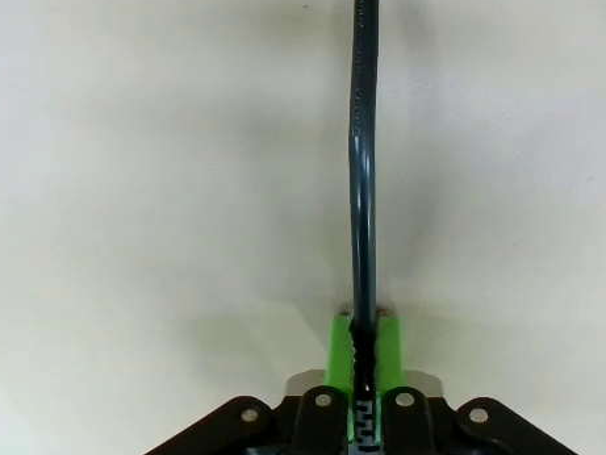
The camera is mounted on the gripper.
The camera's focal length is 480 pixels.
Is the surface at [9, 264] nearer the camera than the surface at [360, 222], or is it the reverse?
The surface at [360, 222].
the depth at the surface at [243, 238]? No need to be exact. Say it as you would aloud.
Fifteen centimetres.
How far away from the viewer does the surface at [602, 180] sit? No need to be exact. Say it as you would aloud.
Thirteen centimetres.
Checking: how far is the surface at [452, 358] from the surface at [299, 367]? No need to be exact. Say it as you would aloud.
Five centimetres.
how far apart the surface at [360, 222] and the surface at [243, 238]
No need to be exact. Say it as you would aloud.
Four centimetres.
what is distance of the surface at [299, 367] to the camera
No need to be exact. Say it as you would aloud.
Seventeen centimetres.
